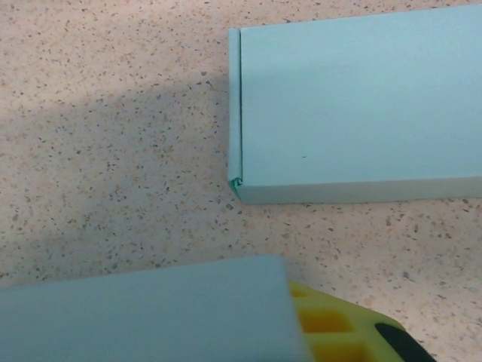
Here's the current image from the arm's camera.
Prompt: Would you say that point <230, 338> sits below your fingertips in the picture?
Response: Yes.

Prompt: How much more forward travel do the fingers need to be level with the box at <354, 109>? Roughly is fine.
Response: About 9 cm, forward only.

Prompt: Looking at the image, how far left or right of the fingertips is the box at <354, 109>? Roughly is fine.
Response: I'd say 6 cm right.

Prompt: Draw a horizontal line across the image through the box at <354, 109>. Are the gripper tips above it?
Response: No.

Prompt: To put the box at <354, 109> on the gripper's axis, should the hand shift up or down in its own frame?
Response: Move up.

